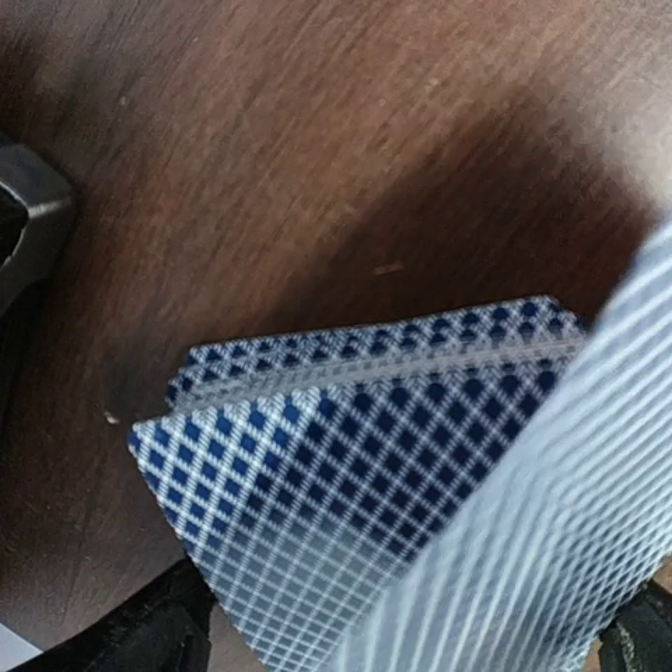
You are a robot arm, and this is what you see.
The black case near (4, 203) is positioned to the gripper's left.
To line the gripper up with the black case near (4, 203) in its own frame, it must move 8.6 cm up.
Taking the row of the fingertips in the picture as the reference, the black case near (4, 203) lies above it.
